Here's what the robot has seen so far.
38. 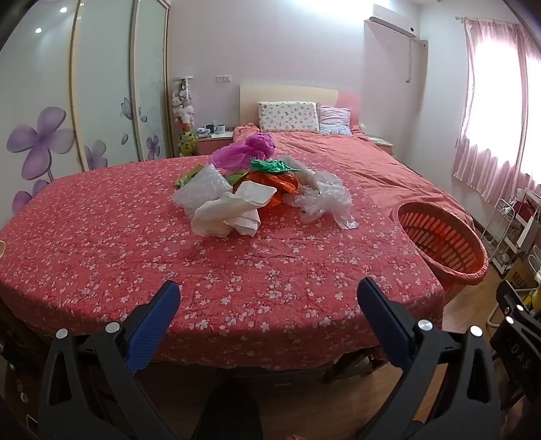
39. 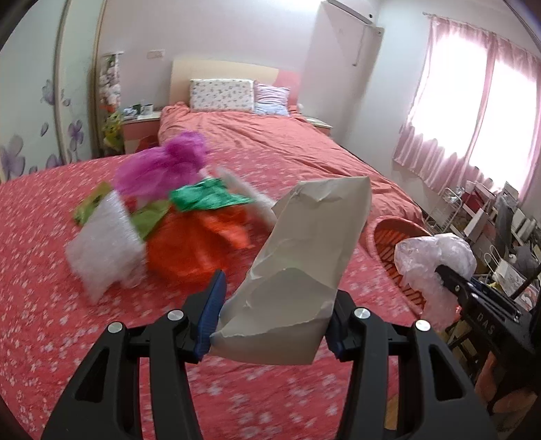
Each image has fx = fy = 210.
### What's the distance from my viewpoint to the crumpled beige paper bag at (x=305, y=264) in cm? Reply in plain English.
The depth is 9.1 cm.

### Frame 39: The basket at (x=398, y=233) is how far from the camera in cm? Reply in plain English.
About 45.2 cm from the camera.

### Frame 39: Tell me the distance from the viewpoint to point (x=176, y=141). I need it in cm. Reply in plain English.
25.5 cm.

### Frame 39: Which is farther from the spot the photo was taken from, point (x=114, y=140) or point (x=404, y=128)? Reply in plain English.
Point (x=404, y=128) lies farther out.

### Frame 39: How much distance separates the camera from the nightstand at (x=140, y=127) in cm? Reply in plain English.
It's about 160.1 cm away.

